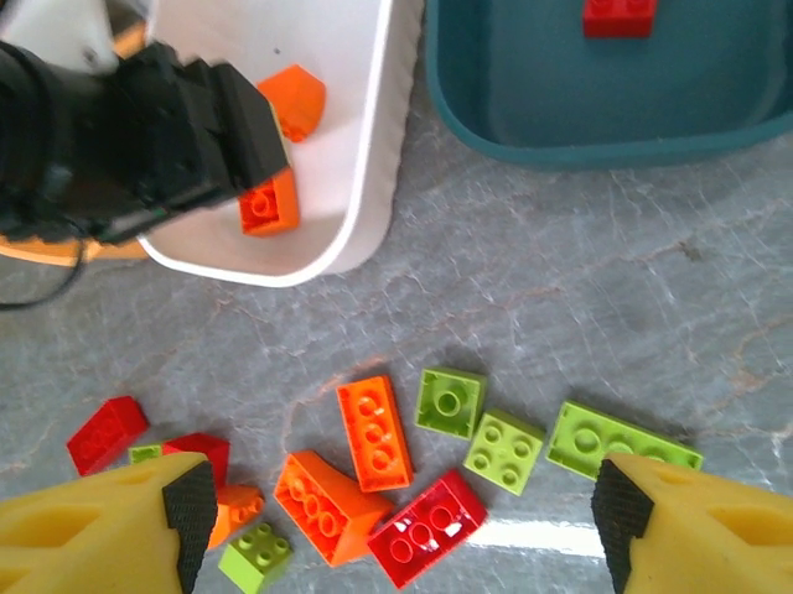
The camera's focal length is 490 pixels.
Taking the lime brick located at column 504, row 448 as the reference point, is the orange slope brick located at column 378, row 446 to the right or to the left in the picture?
left
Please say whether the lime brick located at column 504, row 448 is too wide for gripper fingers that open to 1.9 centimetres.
yes
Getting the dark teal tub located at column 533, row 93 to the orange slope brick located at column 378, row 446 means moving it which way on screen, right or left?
left
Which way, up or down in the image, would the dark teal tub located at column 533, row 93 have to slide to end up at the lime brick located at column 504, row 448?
down
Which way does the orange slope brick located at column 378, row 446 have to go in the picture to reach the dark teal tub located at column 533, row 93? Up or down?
up
